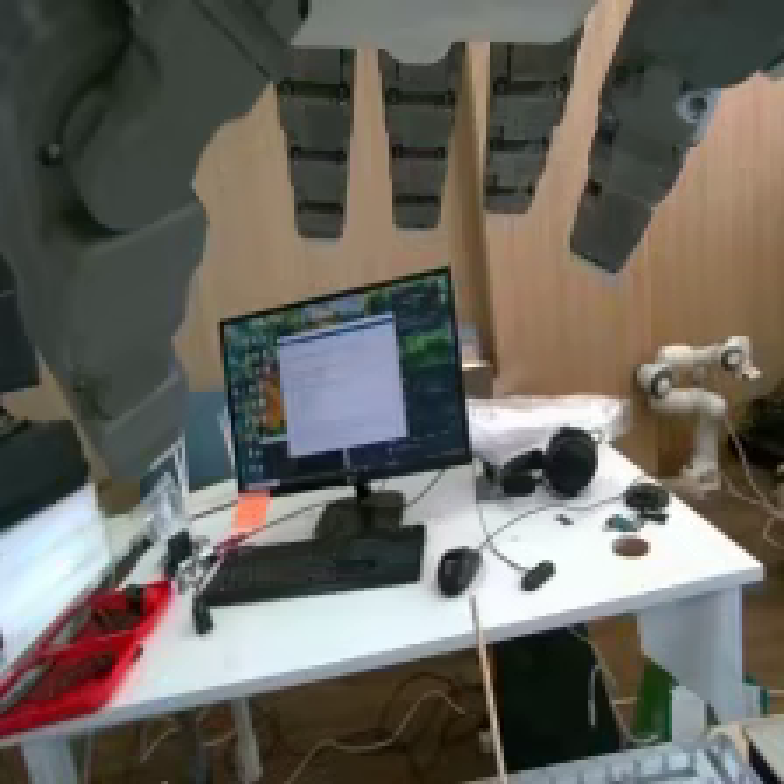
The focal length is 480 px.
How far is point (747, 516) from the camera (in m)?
2.304
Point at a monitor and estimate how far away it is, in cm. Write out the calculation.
Position in the image: (348, 390)
Opposite edges: (232, 409), (461, 383)
Size in pixels = sqrt((461 - 232)^2 + (409 - 383)^2) = 230 px
True size ≈ 53.3 cm
Depth = focal length * true size / size in pixels = 480 * 53.3 / 230 = 111.2 cm
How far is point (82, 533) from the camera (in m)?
1.232
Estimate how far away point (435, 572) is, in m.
0.877
